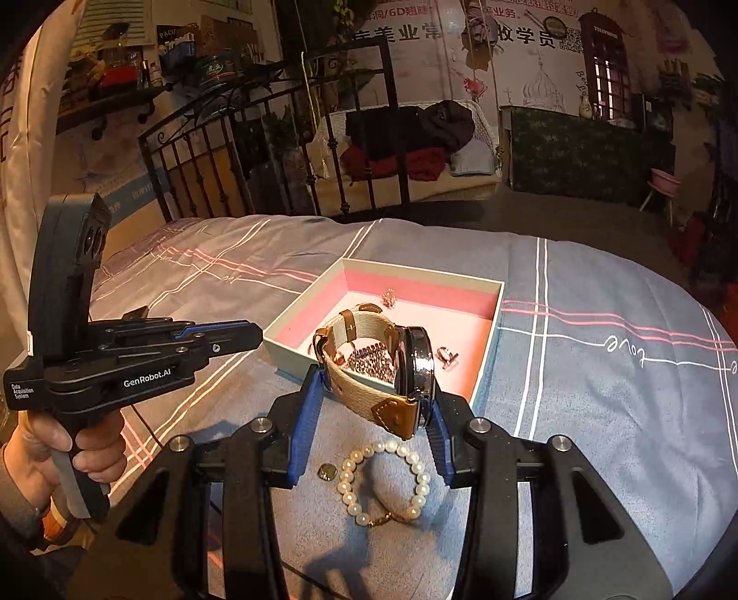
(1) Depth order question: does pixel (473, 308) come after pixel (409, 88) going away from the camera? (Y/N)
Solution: N
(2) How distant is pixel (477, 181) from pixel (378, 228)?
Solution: 1.064 m
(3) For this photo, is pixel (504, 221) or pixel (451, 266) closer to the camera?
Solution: Pixel (451, 266)
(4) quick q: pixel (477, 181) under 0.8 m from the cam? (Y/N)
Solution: N
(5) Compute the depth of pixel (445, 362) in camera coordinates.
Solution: 0.259 m
